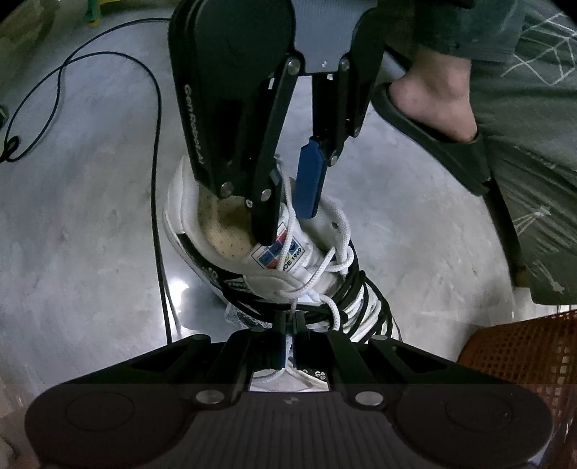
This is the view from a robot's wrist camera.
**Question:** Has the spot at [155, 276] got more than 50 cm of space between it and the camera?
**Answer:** nope

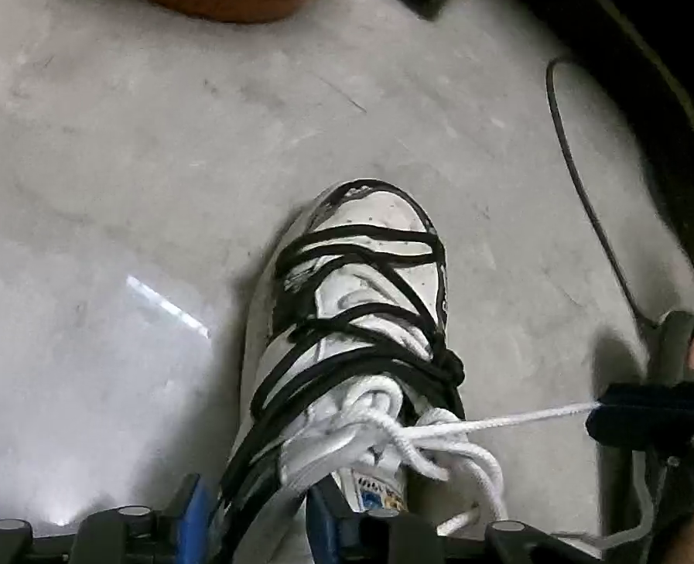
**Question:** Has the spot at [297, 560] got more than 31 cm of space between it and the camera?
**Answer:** nope

